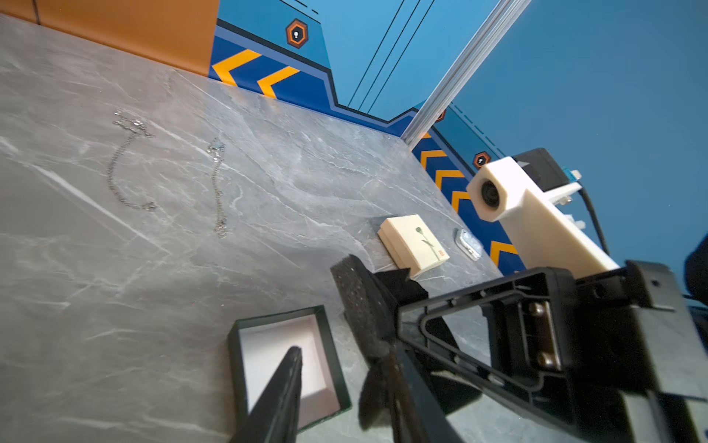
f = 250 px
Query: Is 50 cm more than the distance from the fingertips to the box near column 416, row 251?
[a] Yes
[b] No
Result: a
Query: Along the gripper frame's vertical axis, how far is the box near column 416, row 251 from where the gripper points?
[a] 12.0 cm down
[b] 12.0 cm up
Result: a
